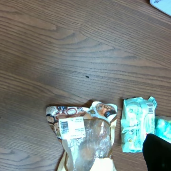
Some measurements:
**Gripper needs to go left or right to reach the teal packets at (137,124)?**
right

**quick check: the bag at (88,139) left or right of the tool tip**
right

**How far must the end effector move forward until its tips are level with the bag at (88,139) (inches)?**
6.3 inches

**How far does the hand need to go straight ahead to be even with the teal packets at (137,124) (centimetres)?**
19.2 centimetres

